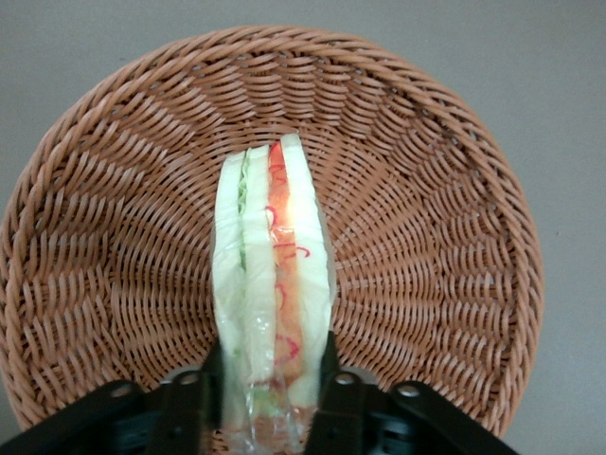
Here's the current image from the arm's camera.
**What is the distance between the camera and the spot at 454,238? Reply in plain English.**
23.4 centimeters.

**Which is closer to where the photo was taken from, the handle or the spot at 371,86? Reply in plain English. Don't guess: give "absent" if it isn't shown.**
absent

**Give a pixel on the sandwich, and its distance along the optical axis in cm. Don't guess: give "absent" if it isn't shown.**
273,295, 14.7 centimeters

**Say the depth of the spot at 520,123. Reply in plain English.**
About 26.0 centimeters from the camera.

